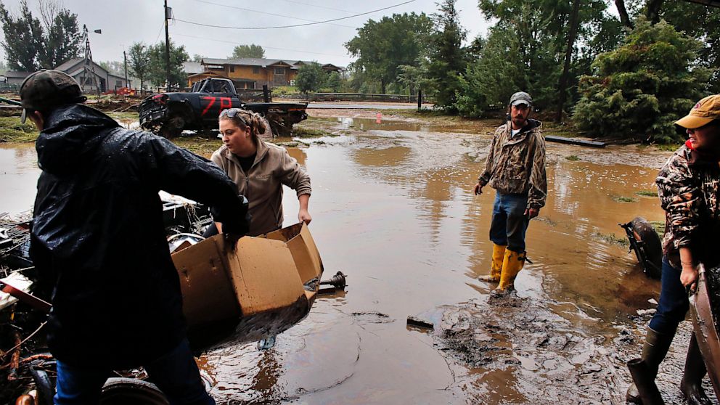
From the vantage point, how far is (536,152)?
162 inches

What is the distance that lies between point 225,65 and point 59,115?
67402 millimetres

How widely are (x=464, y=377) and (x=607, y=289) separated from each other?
222 cm

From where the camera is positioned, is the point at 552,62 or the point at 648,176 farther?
the point at 552,62

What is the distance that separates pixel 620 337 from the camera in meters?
3.46

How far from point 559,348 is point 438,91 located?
2964cm

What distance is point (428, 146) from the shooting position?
15883mm

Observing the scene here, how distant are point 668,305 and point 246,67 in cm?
6793

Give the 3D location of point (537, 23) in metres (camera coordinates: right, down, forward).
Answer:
(8.79, -8.86, 23.86)

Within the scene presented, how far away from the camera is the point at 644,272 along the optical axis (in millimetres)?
4777

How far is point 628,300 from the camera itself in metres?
4.23

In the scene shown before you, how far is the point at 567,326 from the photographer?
11.9ft

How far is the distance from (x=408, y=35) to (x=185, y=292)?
73.5 metres

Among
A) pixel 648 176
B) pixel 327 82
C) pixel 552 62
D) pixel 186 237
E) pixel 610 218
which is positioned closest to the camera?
pixel 186 237

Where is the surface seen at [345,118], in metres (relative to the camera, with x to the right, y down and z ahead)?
(-0.86, -4.87, 27.95)

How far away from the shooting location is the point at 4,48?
201 ft

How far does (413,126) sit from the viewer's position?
24047 mm

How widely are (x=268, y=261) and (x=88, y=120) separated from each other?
94cm

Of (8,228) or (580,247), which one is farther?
(580,247)

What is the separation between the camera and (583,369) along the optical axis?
304 centimetres

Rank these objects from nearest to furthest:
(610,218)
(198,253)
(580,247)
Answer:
(198,253), (580,247), (610,218)

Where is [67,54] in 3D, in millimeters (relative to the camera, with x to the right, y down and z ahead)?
(-40154, -20401, 66188)

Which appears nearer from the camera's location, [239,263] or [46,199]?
[46,199]
